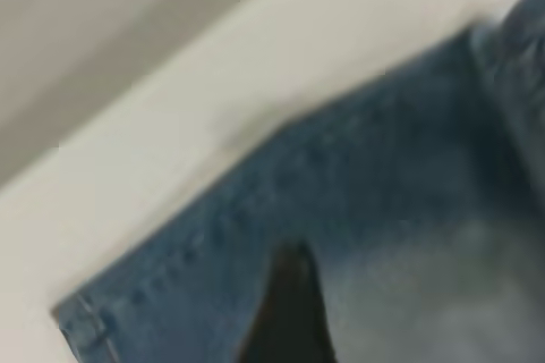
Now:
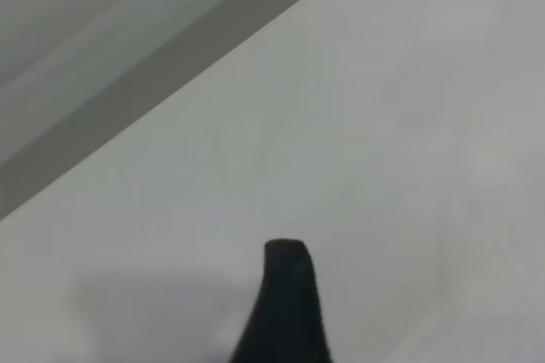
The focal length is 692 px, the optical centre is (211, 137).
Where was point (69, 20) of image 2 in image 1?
out of view
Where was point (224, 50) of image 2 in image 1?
out of view
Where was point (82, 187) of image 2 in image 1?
[274, 0]
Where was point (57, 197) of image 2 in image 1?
[244, 12]
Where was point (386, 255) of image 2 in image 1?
out of view
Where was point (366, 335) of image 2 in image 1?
out of view
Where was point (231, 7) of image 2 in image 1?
out of view
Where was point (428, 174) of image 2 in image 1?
out of view
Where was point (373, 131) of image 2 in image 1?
out of view
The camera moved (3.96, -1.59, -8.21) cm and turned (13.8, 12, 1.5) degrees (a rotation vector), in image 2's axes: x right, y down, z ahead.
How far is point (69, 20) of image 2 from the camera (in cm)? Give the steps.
Same point in image 1: out of view, so can't triangulate
Depth by eye ≈ 43.8 cm
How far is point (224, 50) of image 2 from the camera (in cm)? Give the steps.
Same point in image 1: out of view, so can't triangulate
Depth by eye ≈ 54.9 cm
